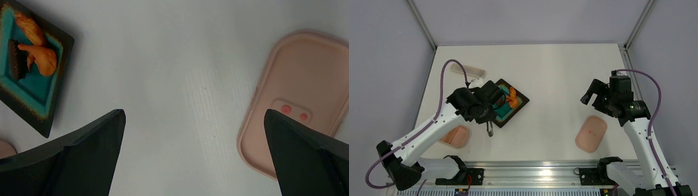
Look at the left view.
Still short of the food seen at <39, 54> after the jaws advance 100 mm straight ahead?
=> Yes
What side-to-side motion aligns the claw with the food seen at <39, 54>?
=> My estimate is 255 mm left.
